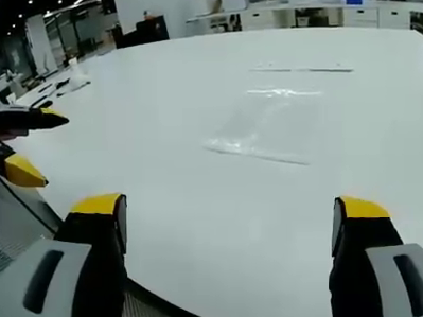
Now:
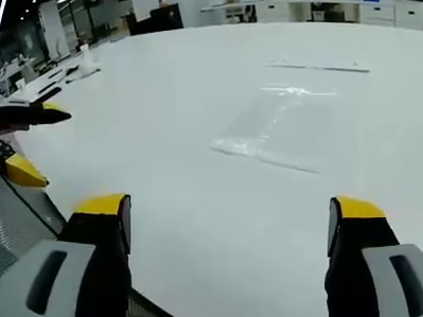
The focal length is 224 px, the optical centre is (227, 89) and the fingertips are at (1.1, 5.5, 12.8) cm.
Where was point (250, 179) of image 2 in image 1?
[245, 175]
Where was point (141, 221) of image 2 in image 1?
[138, 222]
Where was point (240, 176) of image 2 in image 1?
[235, 173]
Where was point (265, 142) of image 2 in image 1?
[257, 141]
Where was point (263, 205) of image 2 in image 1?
[259, 198]
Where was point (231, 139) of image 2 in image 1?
[224, 139]
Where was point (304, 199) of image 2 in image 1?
[300, 193]
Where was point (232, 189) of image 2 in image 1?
[228, 185]
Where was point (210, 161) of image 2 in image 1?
[205, 161]
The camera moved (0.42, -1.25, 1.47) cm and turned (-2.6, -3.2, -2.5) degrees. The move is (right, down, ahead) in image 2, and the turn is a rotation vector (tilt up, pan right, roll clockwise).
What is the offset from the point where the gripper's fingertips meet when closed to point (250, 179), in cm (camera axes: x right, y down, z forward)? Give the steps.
Match in image 1: (245, 175)
Lens distortion: too large to triangulate
Depth by eye ≈ 27.4 cm
Right of the camera ≈ 3.0 cm
Down from the camera ≈ 11.8 cm
Offset = (right, down, depth) - fingertips = (3.0, 11.8, 27.4) - (1.1, 5.5, 12.8) = (1.9, 6.3, 14.6) cm
Between the fingers? no
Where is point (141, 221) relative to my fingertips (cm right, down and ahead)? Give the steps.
Match in image 1: (138, 222)
Lens distortion: too large to triangulate
Depth by eye ≈ 22.9 cm
Right of the camera ≈ -10.7 cm
Down from the camera ≈ 16.4 cm
Offset = (right, down, depth) - fingertips = (-10.7, 16.4, 22.9) - (1.1, 5.5, 12.8) = (-11.8, 10.9, 10.1) cm
Between the fingers? no
